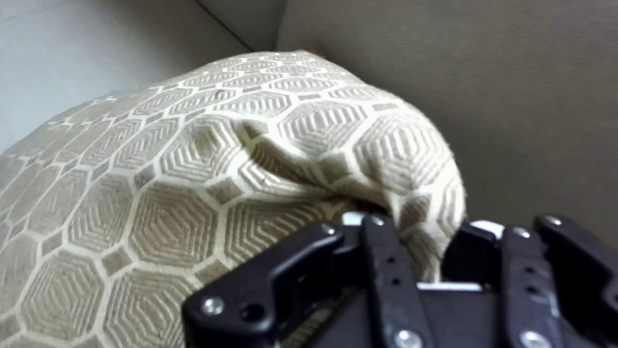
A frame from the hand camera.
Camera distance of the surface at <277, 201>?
15.0 centimetres
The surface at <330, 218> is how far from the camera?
14.3 centimetres
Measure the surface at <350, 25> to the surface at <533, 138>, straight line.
22.7 centimetres
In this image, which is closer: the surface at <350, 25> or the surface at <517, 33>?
the surface at <517, 33>
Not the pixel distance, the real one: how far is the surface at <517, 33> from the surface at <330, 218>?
25.6 centimetres
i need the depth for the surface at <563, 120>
28.6 centimetres
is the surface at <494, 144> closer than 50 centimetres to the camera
yes
